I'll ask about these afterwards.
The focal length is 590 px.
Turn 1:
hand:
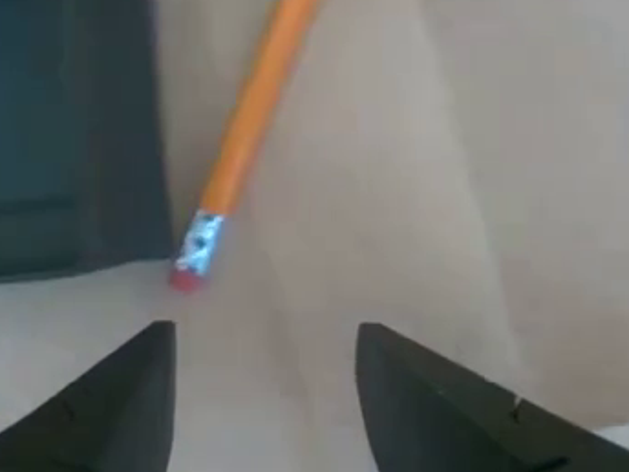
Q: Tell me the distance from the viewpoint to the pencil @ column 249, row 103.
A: The pencil @ column 249, row 103 lies at roughly 13.4 centimeters from the camera.
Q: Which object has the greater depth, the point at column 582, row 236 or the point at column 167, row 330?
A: Of the point at column 582, row 236 and the point at column 167, row 330, the more remote from the camera is the point at column 582, row 236.
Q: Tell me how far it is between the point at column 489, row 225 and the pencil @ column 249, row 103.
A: In the real scene, the point at column 489, row 225 and the pencil @ column 249, row 103 are separated by 5.9 centimeters, point to point.
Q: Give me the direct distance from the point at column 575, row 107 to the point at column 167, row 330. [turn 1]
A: The direct distance between the point at column 575, row 107 and the point at column 167, row 330 works out to 9.7 centimeters.
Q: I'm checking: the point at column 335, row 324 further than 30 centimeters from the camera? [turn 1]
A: No.
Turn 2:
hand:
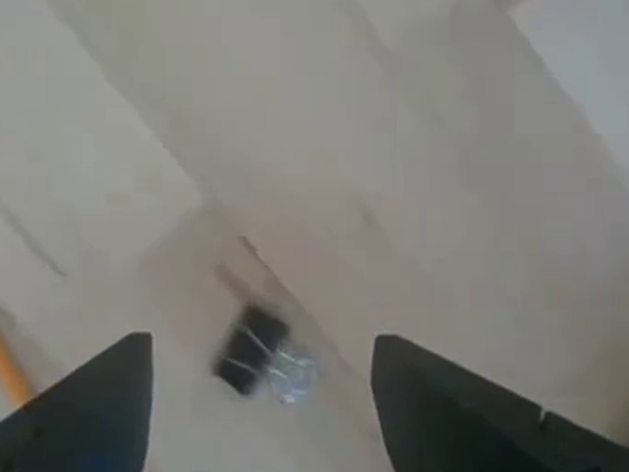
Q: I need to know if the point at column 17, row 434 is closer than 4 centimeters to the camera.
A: No.
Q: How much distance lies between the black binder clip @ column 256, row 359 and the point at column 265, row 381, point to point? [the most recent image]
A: The distance of the black binder clip @ column 256, row 359 from the point at column 265, row 381 is about 1.1 centimeters.
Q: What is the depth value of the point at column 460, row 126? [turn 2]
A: The camera is separated from the point at column 460, row 126 by 25.7 centimeters.
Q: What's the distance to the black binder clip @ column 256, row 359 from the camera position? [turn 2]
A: The black binder clip @ column 256, row 359 appears at a camera distance of 24.6 centimeters.
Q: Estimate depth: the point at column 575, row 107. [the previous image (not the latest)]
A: The distance from the camera to the point at column 575, row 107 is 13.5 centimeters.
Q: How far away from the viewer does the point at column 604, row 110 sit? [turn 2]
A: The camera is separated from the point at column 604, row 110 by 26.7 centimeters.
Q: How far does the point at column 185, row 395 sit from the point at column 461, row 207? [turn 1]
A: Taking depth into account, the point at column 461, row 207 and the point at column 185, row 395 are 7.7 centimeters apart.
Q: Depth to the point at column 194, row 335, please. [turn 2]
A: From the look of it, the point at column 194, row 335 is 24.3 centimeters from the camera.
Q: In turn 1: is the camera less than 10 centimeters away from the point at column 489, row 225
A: No.
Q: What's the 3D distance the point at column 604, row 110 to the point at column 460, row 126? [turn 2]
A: The segment joining the point at column 604, row 110 and the point at column 460, row 126 has a length of 6.1 centimeters.
